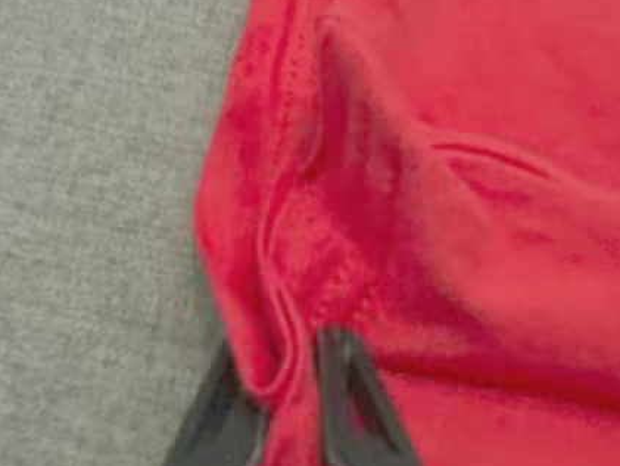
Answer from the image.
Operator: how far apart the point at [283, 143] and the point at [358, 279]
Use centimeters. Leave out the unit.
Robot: 2.7
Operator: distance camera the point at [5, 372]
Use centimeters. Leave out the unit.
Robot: 9.0
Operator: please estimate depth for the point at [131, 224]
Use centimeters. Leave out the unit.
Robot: 10.9
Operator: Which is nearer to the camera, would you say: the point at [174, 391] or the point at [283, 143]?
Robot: point at [174, 391]
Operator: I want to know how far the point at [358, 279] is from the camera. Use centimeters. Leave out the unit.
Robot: 10.7
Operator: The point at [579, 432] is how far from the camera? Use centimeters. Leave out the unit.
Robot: 10.3
